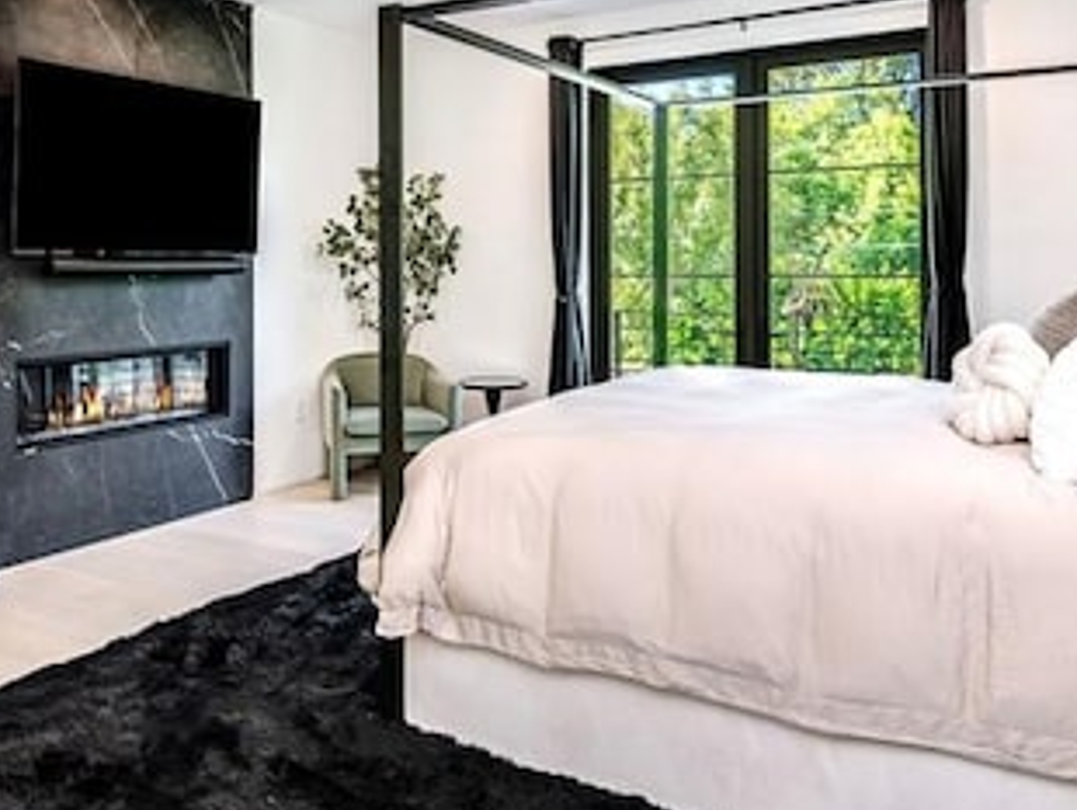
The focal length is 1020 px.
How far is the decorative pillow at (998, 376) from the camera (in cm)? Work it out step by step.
Opposite edges: (1000, 322), (1000, 445)
Physical span ~ 28.7 cm
Apparent span = 445 - 322 = 123 px
Depth = focal length * physical span / apparent span = 1020 * 28.7 / 123 = 238.0 cm
